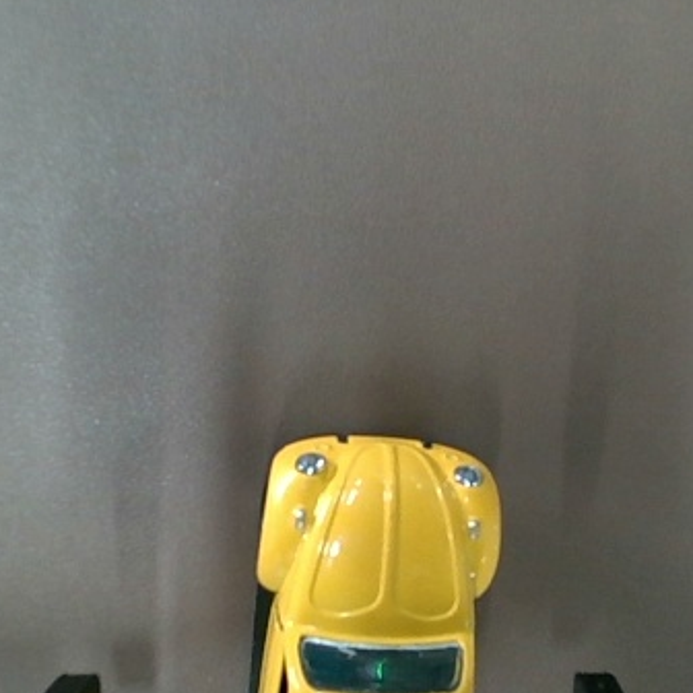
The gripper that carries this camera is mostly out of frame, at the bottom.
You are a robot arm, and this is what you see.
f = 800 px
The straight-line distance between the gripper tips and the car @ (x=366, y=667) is 1.0 in.
